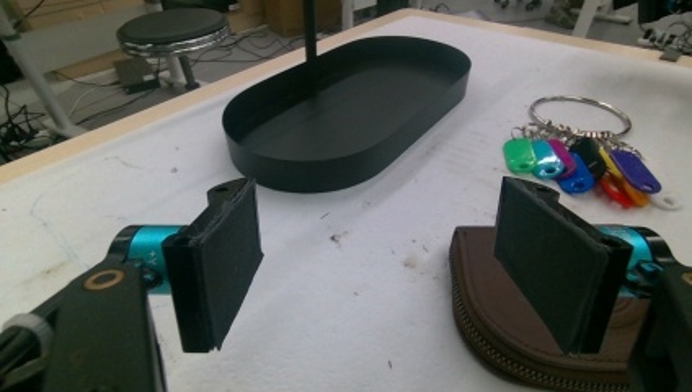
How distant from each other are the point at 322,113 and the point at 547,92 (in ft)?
0.826

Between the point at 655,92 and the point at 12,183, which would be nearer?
the point at 12,183

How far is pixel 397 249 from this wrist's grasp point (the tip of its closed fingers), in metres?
0.119

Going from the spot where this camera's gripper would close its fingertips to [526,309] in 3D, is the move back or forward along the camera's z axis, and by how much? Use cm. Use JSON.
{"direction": "forward", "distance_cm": 5.3}

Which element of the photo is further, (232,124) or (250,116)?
(250,116)

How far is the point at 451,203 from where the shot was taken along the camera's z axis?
25.8 cm

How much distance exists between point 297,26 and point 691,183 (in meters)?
2.596

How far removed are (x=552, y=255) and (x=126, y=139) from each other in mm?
365

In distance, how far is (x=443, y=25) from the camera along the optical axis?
23.01 inches

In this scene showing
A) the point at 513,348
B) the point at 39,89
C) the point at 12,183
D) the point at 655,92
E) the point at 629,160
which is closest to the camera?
the point at 513,348

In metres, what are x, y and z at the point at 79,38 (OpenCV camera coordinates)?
(-1.122, -0.663, 1.475)

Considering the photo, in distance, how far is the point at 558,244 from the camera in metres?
0.078

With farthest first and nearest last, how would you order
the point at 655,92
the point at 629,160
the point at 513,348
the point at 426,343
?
the point at 655,92, the point at 629,160, the point at 426,343, the point at 513,348

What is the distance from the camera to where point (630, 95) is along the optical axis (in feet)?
1.252

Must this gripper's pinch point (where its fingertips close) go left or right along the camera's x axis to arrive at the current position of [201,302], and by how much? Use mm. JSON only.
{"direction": "left", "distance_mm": 41}

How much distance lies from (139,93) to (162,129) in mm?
1832

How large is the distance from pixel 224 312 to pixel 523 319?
0.455 feet

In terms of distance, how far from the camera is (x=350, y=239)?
0.234 metres

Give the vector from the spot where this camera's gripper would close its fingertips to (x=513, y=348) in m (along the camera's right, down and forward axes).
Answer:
(0.063, 0.059, 0.040)

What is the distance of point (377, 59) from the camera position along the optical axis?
45.4cm

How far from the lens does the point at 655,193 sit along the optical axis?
0.248m

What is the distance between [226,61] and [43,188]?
2.147 meters

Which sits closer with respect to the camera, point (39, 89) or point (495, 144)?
point (495, 144)

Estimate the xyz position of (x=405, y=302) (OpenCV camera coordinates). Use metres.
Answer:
(0.033, 0.060, 0.198)

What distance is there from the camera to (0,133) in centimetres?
151.1

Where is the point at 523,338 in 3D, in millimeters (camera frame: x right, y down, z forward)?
(78, 63, 155)

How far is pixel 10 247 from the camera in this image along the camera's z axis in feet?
0.769
